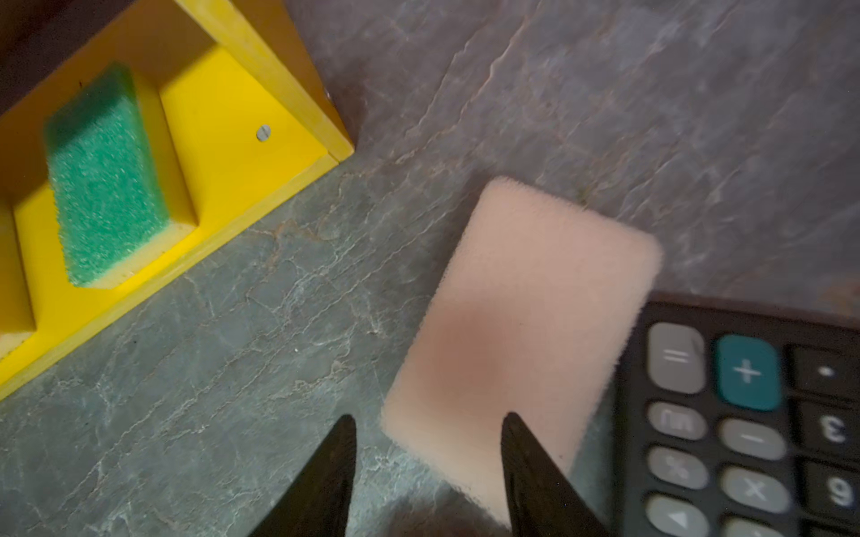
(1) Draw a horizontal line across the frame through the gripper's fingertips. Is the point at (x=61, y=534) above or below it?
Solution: below
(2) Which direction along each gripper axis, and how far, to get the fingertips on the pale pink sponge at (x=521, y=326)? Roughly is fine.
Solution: right: 39 millimeters, up: 15 millimeters, forward: 31 millimeters
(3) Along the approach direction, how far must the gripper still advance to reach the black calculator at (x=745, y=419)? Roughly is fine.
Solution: 6 millimeters
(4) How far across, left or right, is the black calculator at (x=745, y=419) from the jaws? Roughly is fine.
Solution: right: 109 millimeters
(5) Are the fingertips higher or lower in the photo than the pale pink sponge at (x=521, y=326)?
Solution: lower
